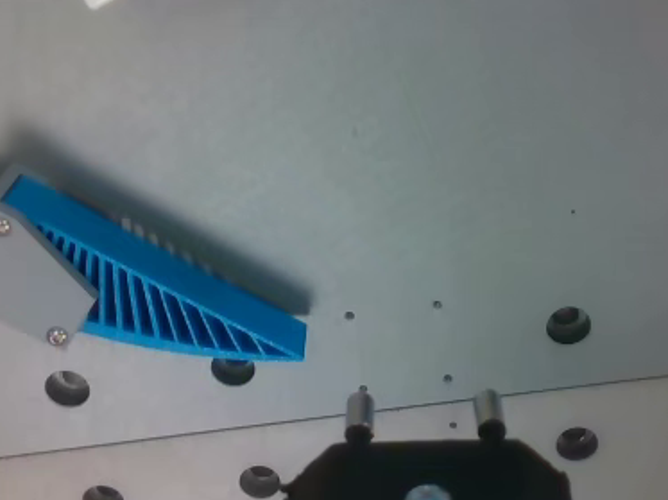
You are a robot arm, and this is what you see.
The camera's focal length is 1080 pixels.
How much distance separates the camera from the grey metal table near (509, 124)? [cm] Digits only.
40.6
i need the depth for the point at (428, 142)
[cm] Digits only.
40.9
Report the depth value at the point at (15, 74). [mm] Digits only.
405
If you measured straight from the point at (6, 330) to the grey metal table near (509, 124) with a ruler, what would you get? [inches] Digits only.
8.6
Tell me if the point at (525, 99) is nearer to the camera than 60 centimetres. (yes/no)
Yes
